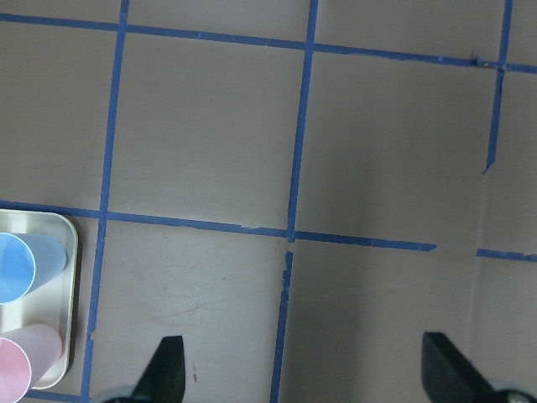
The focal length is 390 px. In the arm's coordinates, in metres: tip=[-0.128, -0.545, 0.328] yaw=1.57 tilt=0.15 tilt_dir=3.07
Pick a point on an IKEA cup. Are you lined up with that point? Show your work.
IKEA cup: at (23, 272)
Going straight down, the gripper lands at: (280, 258)
Error right in the image ≈ -0.318 m
Error up in the image ≈ -0.008 m
Image right, in the arm's axes = (cos(yaw), sin(yaw)) = (cos(1.57), sin(1.57)) = (0.001, 1.000)
Image up, in the arm's axes = (-sin(yaw), cos(yaw)) = (-1.000, 0.001)
Move = error right * image right + error up * image up = -0.318 * (0.001, 1.000) + (-0.008) * (-1.000, 0.001) = (0.008, -0.318) m
Goal = tip + move = (-0.128, -0.545) + (0.008, -0.318) = (-0.120, -0.863) m
Length of the move = sqrt(0.008^2 + (-0.318)^2) = 0.318 m
Lined up (within 0.02 m)? 0.318 >= 0.02, so no
